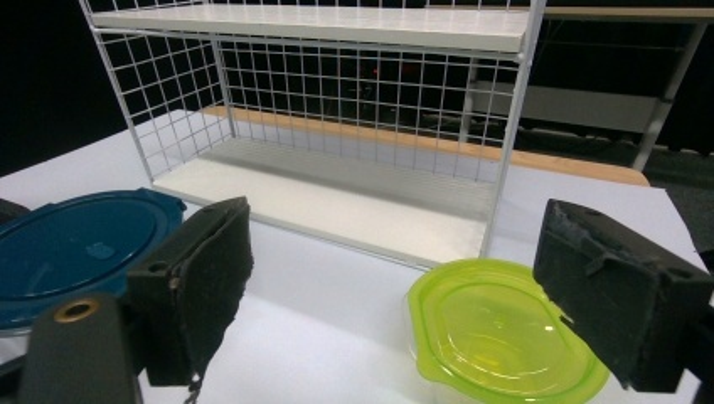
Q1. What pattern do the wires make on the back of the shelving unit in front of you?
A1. A grid of squares

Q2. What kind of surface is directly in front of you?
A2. It is a smooth white tabletop.

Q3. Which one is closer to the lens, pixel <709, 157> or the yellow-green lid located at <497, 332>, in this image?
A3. yellow-green lid located at <497, 332>

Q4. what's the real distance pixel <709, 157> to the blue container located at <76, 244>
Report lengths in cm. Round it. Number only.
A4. 262

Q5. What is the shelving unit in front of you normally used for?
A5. It is normally used for storing or displaying things on its shelves.

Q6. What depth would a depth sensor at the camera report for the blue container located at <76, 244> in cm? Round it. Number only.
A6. 27

